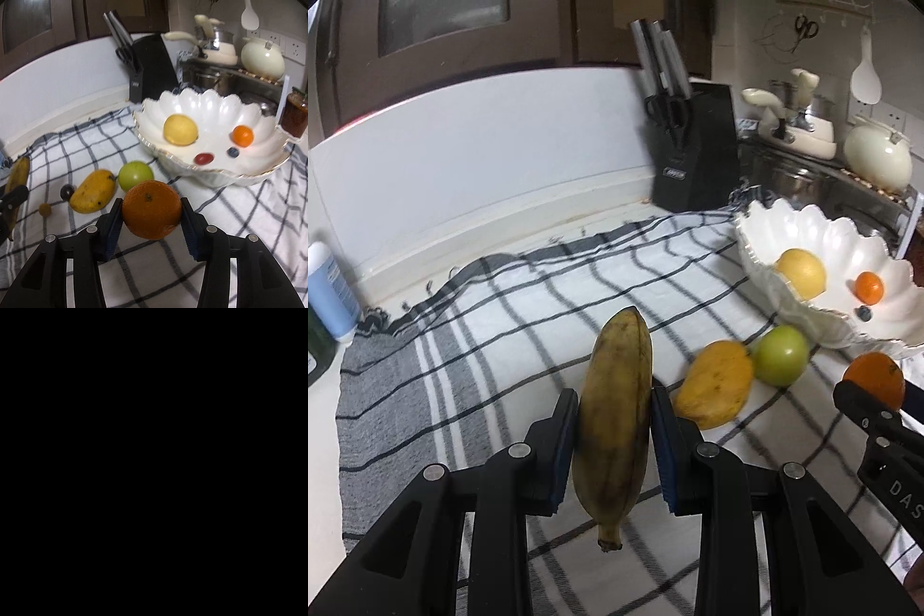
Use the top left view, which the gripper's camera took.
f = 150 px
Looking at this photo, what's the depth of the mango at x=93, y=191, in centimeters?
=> about 17.6 centimetres
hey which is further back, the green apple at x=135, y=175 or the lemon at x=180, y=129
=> the lemon
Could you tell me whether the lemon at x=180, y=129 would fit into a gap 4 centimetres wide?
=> no
